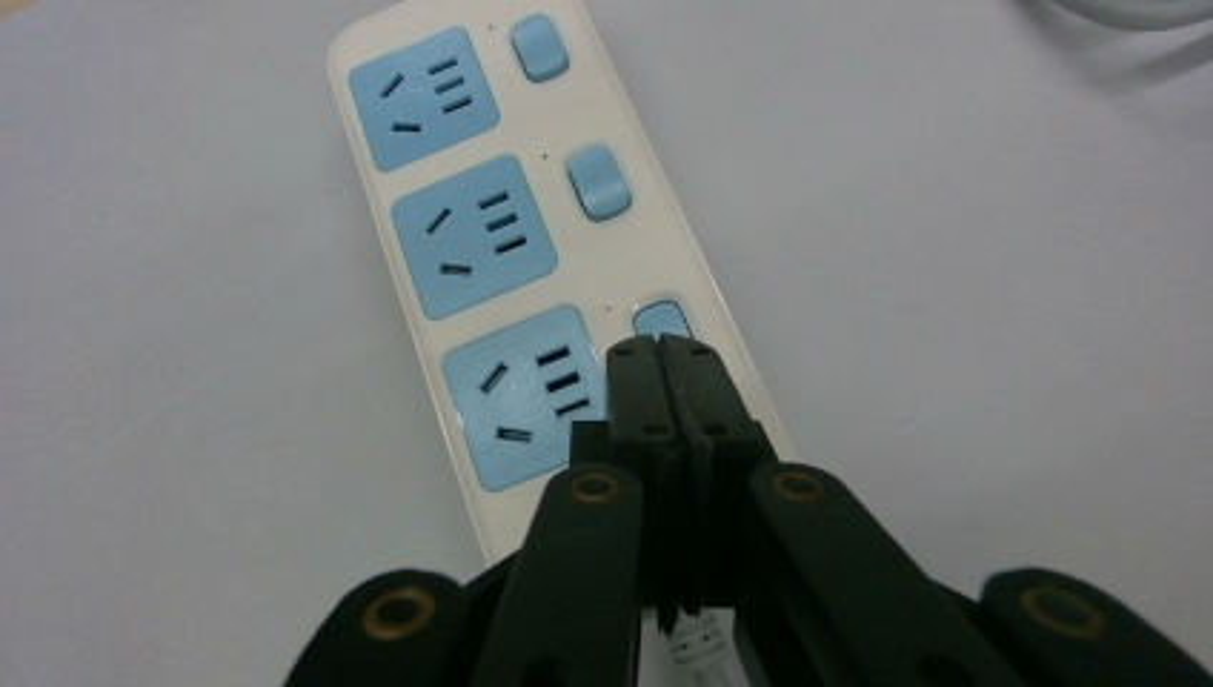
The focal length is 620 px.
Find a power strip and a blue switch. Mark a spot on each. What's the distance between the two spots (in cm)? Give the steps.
Power strip: pixel (544, 259), depth ≈ 14.7 cm
Blue switch: pixel (599, 184), depth ≈ 14.9 cm
Offset across the image ≈ 2.2 cm
Depth offset = 14.9 − 14.7 = 0.2 cm
Straight-line distance = √(offset across the image² + depth offset²) = √(2.2² + 0.2²) = 2.2 cm
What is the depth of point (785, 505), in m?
0.068
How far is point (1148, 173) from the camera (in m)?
0.168
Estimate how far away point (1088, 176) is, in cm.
16.9
